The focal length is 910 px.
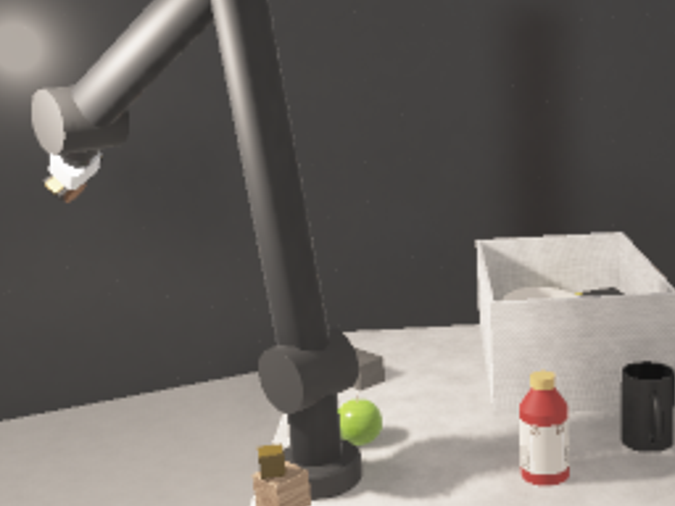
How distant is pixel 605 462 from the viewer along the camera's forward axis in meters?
1.113

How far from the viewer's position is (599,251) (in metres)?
1.583

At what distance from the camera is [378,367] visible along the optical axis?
1433 mm

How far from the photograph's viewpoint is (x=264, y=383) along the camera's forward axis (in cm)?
110.7

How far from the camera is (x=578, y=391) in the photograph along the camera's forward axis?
1259mm
